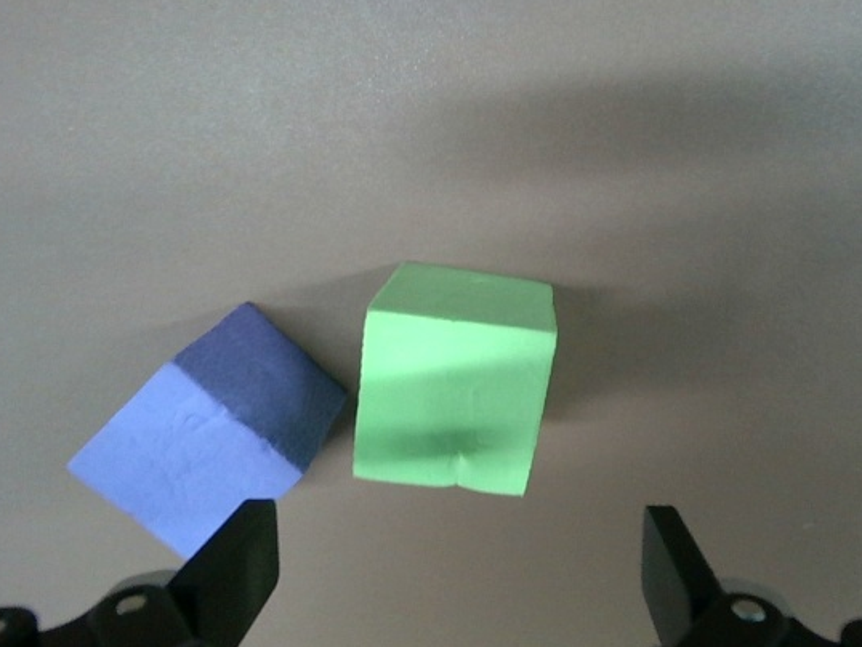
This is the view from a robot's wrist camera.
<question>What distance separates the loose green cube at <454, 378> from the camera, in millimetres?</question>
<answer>Depth: 197 millimetres.</answer>
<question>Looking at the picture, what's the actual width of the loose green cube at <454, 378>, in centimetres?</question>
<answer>Something like 5.9 centimetres.</answer>
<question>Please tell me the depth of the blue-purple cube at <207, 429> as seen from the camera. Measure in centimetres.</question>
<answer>About 20.6 centimetres.</answer>
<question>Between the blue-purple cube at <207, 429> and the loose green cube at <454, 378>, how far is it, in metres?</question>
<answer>It comes to 0.085 metres.</answer>
